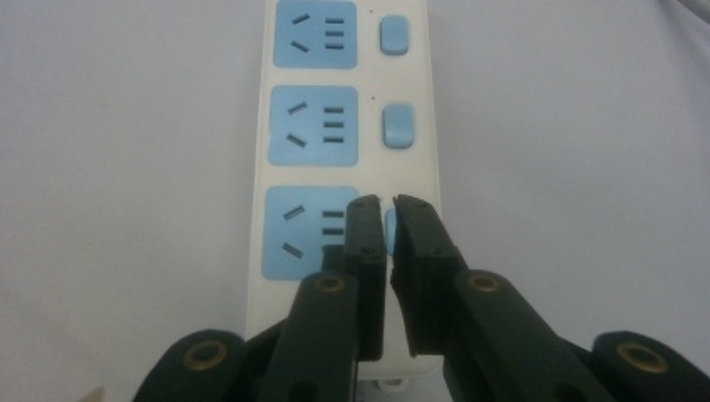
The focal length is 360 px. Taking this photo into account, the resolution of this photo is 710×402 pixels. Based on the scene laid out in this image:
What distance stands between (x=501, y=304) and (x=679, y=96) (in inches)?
8.03

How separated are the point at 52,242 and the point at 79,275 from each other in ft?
0.06

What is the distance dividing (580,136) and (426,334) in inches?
6.05

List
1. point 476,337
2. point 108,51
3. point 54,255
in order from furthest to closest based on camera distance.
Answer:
1. point 108,51
2. point 54,255
3. point 476,337

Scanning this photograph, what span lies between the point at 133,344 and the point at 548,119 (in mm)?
214

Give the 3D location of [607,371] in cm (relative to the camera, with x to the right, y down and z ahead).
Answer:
(3.9, 2.6, 5.5)

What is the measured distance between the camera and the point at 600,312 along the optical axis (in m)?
0.16

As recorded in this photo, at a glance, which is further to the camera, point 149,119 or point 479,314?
point 149,119

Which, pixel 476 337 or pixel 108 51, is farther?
pixel 108 51

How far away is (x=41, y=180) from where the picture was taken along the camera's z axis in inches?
6.27

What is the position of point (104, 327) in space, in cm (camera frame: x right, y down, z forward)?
(-10.1, 5.1, 14.6)

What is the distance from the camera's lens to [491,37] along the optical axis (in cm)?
19.1

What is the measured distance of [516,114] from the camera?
0.18 meters

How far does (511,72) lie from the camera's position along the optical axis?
187mm

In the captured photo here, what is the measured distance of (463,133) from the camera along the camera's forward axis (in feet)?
0.58

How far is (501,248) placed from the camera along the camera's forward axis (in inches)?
6.46

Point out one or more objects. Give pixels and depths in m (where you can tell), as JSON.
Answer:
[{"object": "white power strip", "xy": [349, 180], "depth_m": 0.136}, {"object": "blue switch", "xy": [387, 228]}]

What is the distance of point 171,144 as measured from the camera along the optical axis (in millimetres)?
167
